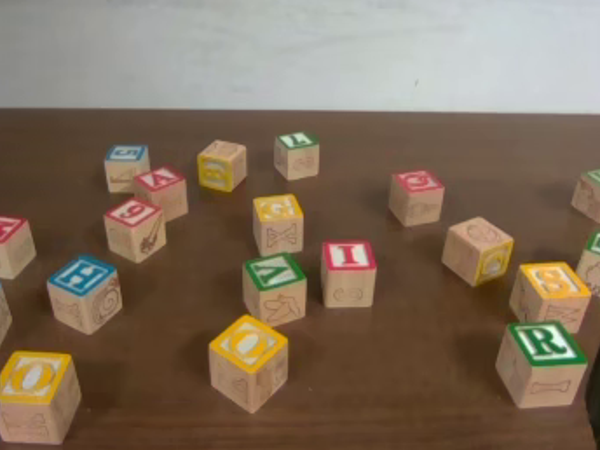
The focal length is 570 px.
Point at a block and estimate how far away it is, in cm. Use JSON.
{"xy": [248, 349], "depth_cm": 28.8}
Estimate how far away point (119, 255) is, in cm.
40.3
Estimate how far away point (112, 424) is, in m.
0.284
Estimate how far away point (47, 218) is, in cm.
44.4
